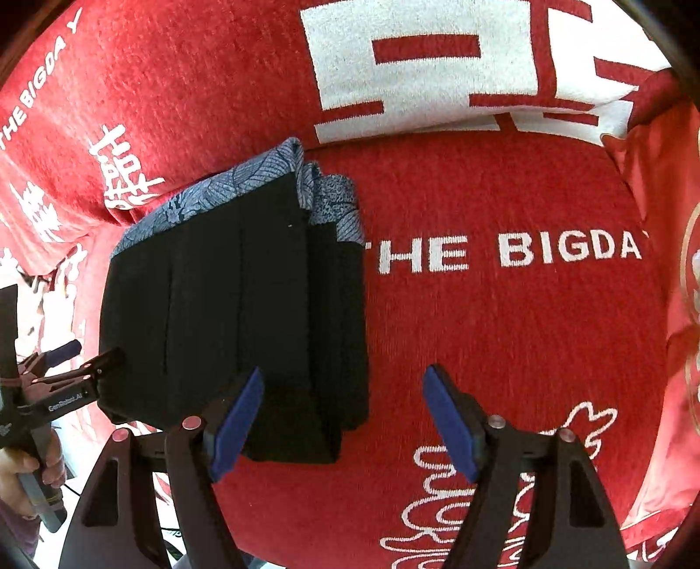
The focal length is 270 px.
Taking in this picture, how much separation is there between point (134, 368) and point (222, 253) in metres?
0.141

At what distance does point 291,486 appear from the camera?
185 millimetres

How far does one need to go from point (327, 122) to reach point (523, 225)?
0.171 m

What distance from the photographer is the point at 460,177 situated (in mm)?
185

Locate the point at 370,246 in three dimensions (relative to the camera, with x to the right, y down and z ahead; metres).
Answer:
(0.019, -0.039, 0.196)

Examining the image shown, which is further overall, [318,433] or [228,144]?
[228,144]

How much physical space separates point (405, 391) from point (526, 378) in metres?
0.086

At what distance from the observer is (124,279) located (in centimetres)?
20.6

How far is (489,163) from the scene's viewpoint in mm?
180

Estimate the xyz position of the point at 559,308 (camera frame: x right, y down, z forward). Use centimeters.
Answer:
(15.2, 0.7, 14.7)

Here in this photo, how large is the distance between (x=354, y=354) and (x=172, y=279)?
0.489ft

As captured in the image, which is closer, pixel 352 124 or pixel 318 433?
pixel 318 433

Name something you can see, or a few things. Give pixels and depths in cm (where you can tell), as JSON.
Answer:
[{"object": "pants", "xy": [232, 315], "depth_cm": 15.2}, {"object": "red embroidered cushion", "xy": [683, 307]}]

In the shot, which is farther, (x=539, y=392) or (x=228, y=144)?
(x=228, y=144)

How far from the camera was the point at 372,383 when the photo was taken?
18.0cm

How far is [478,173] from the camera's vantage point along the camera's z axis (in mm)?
181

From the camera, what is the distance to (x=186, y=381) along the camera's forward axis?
0.520ft

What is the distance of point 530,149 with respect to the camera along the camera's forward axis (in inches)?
6.75
